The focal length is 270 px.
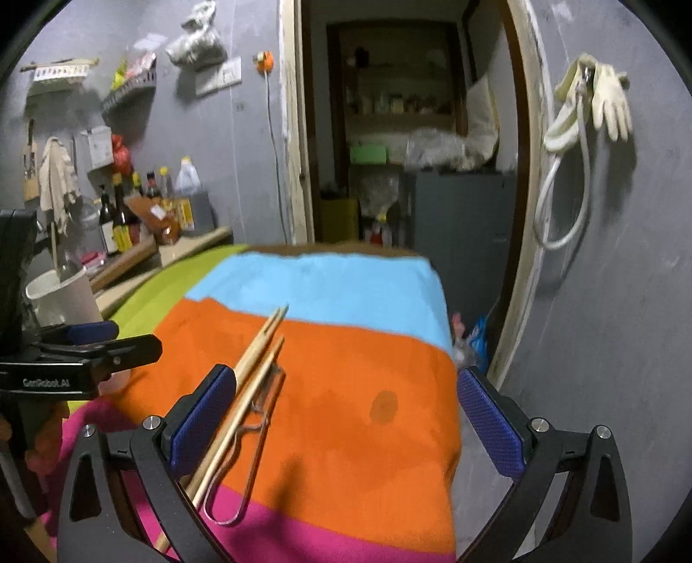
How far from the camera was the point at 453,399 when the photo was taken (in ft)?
0.657

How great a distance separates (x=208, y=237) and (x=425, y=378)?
0.710 meters

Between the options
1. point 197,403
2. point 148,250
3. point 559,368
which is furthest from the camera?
point 559,368

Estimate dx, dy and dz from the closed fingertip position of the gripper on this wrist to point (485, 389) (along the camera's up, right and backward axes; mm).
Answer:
(-1, 52, 45)

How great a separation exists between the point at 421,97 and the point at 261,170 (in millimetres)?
1531

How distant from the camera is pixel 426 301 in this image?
31.1 cm

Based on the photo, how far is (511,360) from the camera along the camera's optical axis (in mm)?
820

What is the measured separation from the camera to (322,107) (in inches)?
61.71

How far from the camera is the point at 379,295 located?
0.325 m

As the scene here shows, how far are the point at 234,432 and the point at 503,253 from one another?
1.203 metres

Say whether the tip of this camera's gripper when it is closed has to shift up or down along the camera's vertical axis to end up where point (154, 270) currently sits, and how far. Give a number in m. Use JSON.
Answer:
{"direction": "up", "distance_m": 0.079}

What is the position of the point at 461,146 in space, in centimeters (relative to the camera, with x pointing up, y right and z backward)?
(60.8, 50.3, -93.7)

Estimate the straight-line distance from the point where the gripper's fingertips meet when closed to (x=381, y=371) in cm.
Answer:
10.5

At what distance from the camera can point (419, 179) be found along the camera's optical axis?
939mm

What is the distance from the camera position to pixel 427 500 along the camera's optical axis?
11.8cm

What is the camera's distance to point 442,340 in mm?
259

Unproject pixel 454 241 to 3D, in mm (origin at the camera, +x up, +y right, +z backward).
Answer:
(198, 466, -1033)

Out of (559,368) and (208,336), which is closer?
(208,336)

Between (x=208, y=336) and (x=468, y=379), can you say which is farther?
(x=208, y=336)

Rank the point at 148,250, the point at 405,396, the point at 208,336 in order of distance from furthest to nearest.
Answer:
the point at 148,250
the point at 208,336
the point at 405,396

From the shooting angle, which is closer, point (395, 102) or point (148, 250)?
point (148, 250)

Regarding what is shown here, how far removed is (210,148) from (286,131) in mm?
257

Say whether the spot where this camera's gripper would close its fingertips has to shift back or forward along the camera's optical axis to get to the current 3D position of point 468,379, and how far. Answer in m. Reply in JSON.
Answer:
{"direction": "back", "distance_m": 0.034}

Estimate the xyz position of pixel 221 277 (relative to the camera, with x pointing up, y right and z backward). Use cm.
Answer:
(1.9, -19.2, -38.7)

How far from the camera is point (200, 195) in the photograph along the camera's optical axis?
0.668 m

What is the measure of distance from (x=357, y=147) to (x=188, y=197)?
1322mm

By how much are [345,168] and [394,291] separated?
1.663 meters
